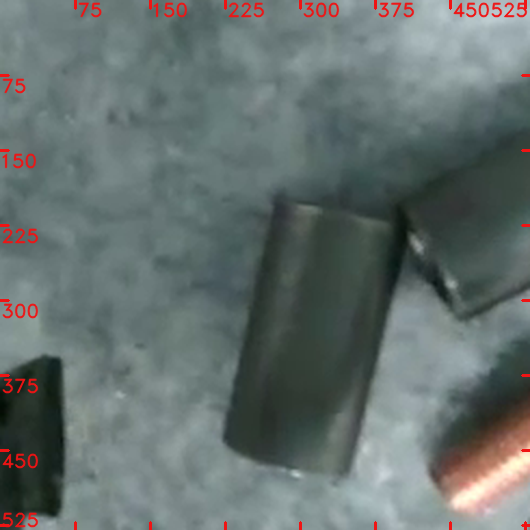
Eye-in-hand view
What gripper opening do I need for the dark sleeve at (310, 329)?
1.7cm
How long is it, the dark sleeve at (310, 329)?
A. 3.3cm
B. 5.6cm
A. 3.3cm
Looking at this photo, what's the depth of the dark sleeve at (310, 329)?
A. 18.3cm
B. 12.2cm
B. 12.2cm
